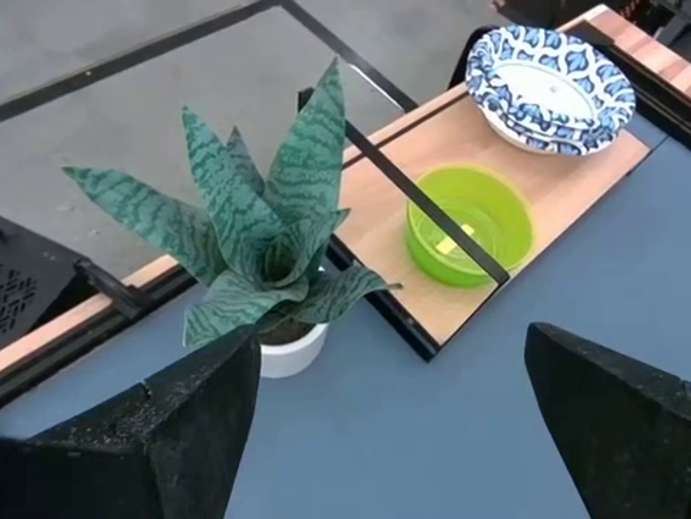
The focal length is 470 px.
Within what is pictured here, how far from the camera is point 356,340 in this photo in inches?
18.03

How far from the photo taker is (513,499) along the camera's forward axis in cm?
40.4

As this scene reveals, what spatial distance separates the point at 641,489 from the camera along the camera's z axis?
0.07m

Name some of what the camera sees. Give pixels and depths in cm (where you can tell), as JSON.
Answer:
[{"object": "green bowl", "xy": [467, 228]}, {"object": "blue-patterned white bowl", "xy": [550, 84], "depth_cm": 63.5}]

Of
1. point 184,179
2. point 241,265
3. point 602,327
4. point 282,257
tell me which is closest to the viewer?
point 241,265

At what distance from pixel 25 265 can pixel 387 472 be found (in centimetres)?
64.9

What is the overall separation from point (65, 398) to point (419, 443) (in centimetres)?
30.7

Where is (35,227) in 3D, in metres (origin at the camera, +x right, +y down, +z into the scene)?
(-0.934, -0.097, 1.409)

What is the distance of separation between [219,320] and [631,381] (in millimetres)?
181

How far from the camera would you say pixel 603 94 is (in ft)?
2.01

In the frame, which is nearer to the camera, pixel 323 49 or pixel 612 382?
pixel 612 382

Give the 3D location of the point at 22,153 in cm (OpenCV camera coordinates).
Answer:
(-107.8, -35.3, 156.2)

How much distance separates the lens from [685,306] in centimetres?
53.8

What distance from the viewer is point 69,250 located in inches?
29.34

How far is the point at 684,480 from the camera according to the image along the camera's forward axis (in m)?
0.06

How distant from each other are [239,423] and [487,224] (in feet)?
1.43

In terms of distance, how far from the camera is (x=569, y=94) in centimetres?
62.9
